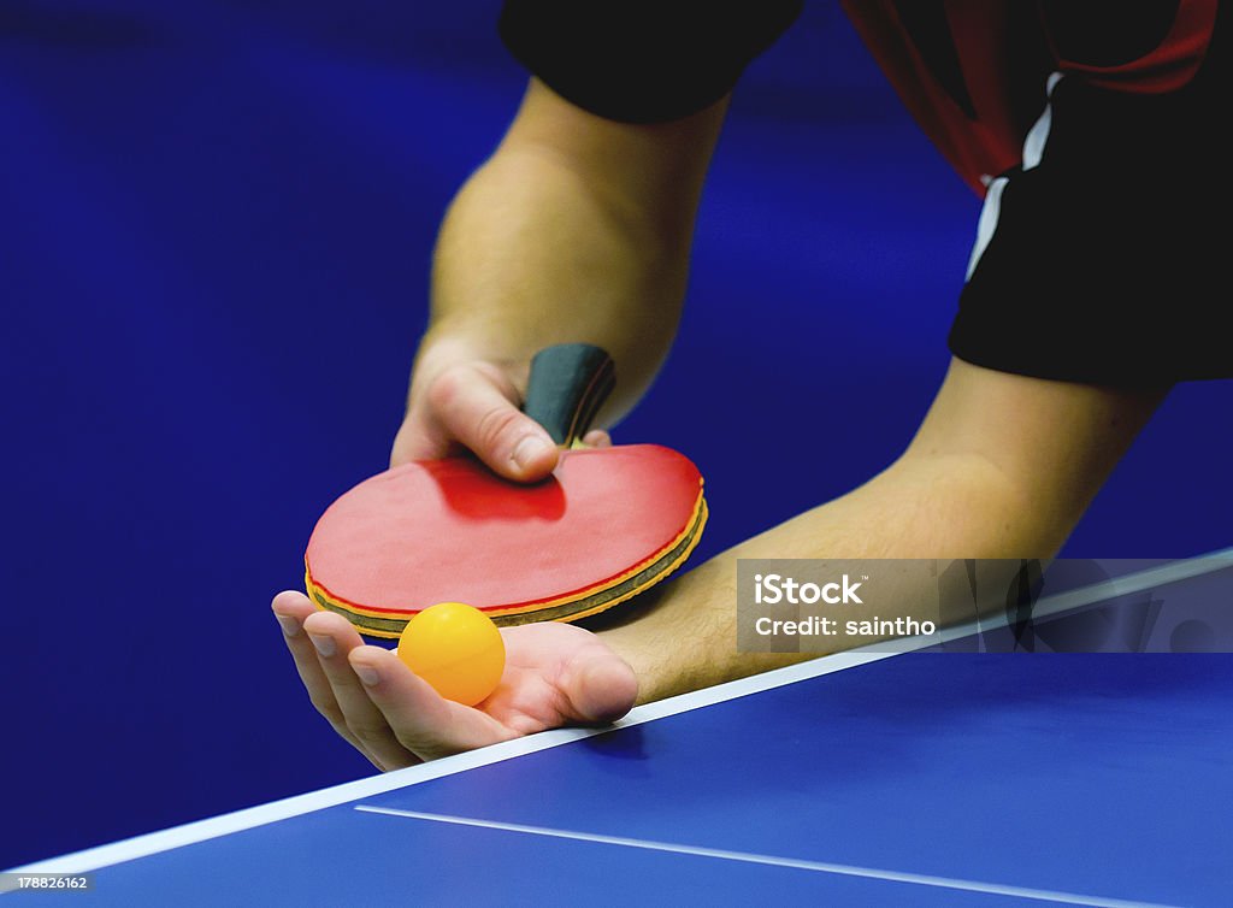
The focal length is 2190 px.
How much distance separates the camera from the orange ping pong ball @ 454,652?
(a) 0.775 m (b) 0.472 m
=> (a)
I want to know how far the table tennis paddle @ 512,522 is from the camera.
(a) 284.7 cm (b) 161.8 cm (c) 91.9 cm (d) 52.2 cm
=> (c)
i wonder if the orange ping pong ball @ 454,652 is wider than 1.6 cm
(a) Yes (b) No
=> (a)
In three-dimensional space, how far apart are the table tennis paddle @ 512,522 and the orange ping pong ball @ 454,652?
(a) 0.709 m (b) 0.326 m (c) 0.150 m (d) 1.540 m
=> (c)
